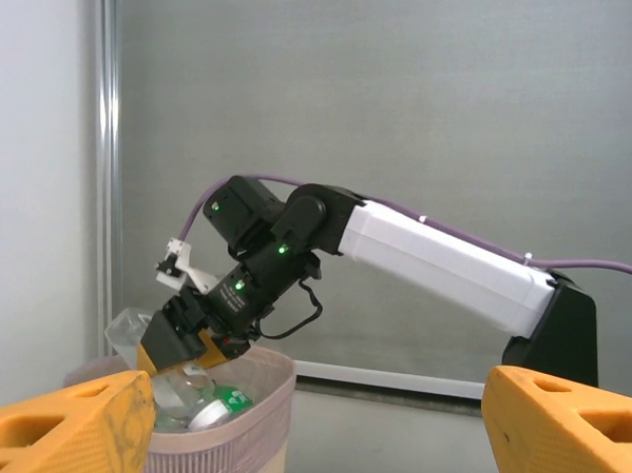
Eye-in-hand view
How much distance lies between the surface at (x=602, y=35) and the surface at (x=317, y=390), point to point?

77.4 cm

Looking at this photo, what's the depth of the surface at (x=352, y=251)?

38.9 cm

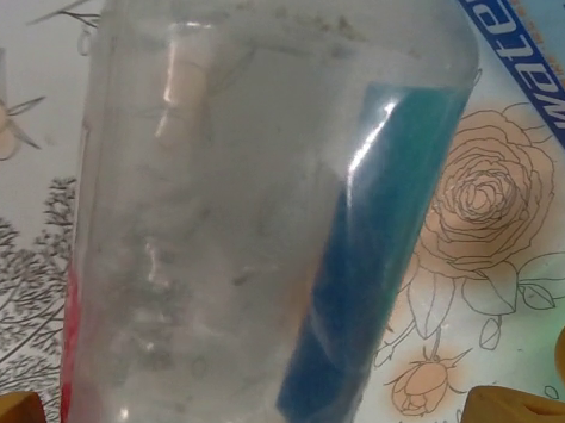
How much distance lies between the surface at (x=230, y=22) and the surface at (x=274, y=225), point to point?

4.9 cm

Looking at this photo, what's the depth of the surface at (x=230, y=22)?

10.6 cm

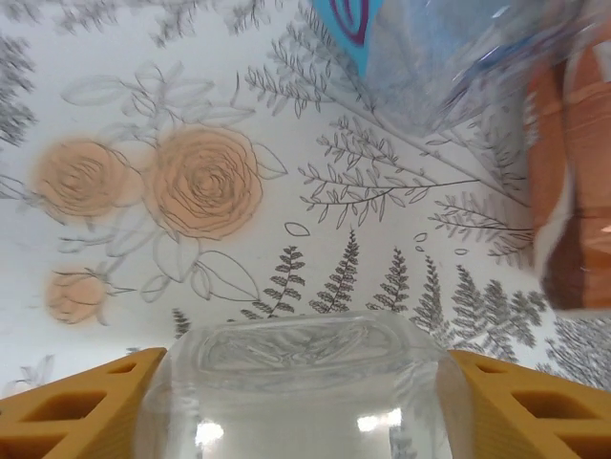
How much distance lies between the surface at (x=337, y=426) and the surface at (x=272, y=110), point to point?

10.5 cm

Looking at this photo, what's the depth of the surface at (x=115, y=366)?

8.2 cm

